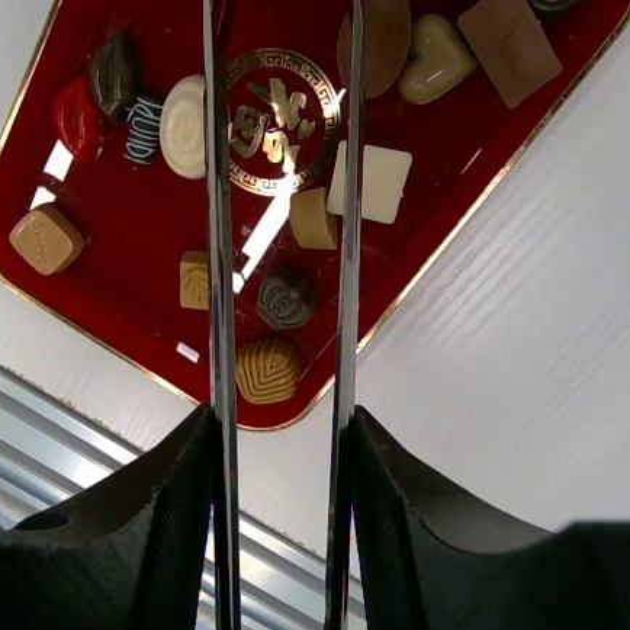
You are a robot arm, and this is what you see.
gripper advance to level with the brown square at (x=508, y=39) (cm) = 11.9
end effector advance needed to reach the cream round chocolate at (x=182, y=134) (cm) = 12.2
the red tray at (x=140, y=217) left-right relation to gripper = left
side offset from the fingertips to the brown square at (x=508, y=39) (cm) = right by 7.5
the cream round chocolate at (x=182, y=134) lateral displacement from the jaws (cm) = left by 4.0
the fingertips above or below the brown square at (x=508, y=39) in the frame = below
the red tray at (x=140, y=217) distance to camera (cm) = 24.6
